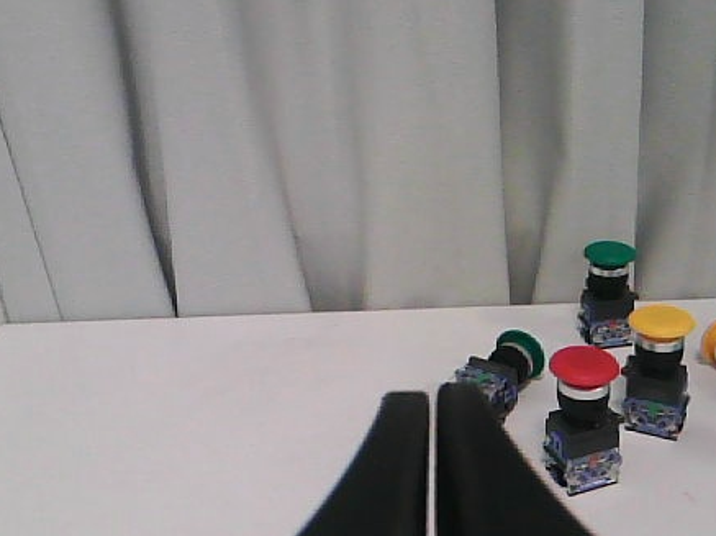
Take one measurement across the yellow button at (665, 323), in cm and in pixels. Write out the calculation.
Real size ≈ 3.7 cm
Opposite edges: (629, 323), (693, 323)
Size in the image = 693 − 629 = 64 px
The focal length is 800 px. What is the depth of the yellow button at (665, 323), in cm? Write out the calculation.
Distance = focal length × real size / size in the image = 800 × 3.7 / 64 = 46.2 cm
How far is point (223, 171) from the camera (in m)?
0.622
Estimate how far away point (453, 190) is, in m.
0.636
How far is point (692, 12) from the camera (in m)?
0.591
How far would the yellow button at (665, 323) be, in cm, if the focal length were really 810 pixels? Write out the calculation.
Distance = focal length × real size / size in the image = 810 × 3.7 / 64 = 46.8 cm
